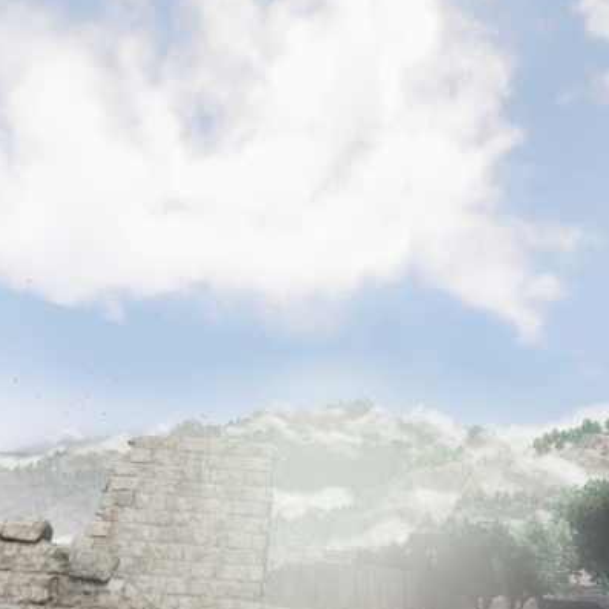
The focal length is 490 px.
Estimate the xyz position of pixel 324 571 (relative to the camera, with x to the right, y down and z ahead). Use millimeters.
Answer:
(1633, 22114, 37685)

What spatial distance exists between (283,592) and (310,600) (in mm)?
2635

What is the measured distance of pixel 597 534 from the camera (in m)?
40.4

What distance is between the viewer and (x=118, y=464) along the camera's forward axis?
13797 millimetres

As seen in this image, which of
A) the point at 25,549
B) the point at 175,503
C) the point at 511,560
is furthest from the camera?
the point at 511,560

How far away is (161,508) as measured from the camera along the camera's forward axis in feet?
43.6

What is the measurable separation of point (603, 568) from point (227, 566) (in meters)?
41.3

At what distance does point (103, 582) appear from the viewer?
802 cm

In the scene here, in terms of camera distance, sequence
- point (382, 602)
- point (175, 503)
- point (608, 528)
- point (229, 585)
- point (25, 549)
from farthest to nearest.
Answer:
1. point (608, 528)
2. point (382, 602)
3. point (175, 503)
4. point (229, 585)
5. point (25, 549)

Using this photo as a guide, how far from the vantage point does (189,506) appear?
1334 centimetres

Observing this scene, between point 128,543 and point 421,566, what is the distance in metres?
60.0

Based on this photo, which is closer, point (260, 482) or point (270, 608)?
point (260, 482)

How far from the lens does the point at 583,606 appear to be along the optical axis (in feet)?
155

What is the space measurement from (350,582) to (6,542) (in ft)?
114

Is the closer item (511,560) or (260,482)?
(260,482)

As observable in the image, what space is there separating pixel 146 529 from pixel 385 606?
32.9 meters

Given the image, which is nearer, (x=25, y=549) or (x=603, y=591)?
(x=25, y=549)

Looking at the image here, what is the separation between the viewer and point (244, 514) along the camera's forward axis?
1327 cm

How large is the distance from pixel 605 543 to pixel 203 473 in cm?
4241

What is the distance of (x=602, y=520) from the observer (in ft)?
135

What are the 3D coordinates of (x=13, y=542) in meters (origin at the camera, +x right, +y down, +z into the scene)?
(-5.01, 4.19, 8.15)

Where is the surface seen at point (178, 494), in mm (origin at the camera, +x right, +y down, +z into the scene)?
(-3563, 5575, 13501)

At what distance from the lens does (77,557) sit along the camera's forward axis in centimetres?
815
